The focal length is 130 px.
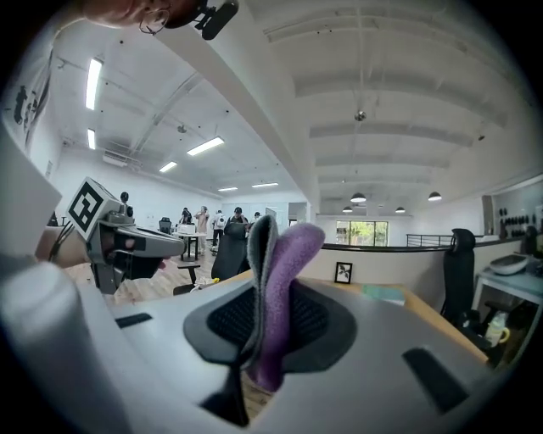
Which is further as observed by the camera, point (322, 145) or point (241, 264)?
point (322, 145)

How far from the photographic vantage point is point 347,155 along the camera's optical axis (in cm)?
343.6

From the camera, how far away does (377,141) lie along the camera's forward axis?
254.2 cm

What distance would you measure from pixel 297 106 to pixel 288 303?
3.10m

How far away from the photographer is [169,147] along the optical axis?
10.784 ft

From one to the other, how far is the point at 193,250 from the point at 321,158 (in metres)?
5.16

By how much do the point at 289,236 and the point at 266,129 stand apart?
146.2 centimetres

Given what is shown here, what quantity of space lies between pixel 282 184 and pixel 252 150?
221.3 cm

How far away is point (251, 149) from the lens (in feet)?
12.42

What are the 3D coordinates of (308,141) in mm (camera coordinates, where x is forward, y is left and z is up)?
(3089, -1000, 1969)

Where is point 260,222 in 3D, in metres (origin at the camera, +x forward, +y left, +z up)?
(0.101, 0.008, -0.007)

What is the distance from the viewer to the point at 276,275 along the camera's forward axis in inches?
3.27

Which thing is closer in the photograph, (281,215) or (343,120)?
(343,120)

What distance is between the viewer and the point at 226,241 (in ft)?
4.37

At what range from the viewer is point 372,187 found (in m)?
4.76

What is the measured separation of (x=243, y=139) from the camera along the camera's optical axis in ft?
10.82

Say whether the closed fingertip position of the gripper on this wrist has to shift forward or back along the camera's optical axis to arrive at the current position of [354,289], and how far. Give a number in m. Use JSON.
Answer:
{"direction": "forward", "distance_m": 0.551}

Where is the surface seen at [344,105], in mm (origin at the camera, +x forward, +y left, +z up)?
(1928, -1492, 2232)

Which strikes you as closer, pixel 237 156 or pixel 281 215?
pixel 237 156

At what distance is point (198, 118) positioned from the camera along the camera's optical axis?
241.7 centimetres

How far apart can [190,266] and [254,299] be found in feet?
4.65

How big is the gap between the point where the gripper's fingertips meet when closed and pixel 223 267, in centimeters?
126.8

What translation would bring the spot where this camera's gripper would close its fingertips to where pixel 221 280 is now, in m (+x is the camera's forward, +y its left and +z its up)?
(1.009, 0.473, -0.591)

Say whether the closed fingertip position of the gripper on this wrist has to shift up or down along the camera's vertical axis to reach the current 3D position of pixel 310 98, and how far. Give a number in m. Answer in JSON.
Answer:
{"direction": "up", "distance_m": 2.322}

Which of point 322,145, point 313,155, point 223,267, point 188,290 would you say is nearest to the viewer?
point 188,290

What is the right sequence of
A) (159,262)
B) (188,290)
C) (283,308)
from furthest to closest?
(188,290)
(159,262)
(283,308)

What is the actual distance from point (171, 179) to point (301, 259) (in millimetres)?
6486
